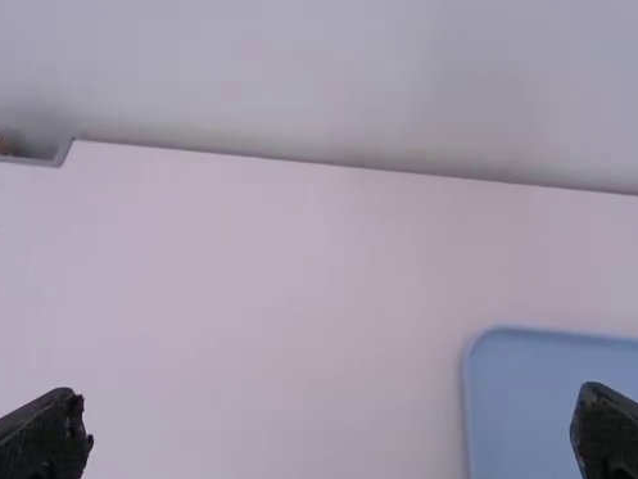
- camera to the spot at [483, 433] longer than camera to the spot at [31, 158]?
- No
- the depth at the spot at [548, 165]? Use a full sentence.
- The photo places the spot at [548, 165] at a depth of 447 millimetres.
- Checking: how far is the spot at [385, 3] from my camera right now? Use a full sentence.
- The z-distance from the camera to the spot at [385, 3] is 337 millimetres.
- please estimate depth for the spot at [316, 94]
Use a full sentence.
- The distance from the camera to the spot at [316, 94] is 405 millimetres.
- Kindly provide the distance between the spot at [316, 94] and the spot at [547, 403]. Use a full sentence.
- The actual distance between the spot at [316, 94] and the spot at [547, 403] is close to 284 millimetres.
